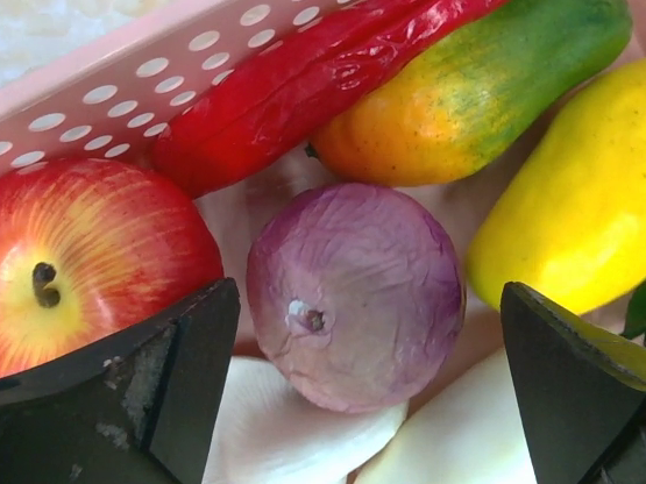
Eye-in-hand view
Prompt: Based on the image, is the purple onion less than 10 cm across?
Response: Yes

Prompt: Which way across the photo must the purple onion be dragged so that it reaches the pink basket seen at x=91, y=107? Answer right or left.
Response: Left

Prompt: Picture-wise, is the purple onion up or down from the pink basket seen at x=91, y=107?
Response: Down

